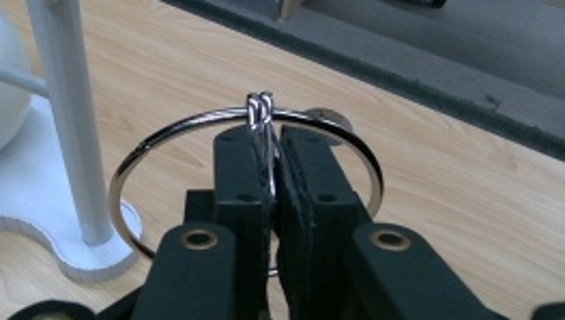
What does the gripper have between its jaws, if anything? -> A shiny metal ring
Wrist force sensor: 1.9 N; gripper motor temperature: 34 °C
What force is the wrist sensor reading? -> The wrist force sensor reads 1.9 N.
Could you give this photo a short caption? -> Robot gripper at work over a wooden surface
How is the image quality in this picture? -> The picture is evenly lit but a little soft and low in resolution.
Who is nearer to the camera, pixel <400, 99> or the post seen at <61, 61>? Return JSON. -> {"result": "post seen at <61, 61>"}
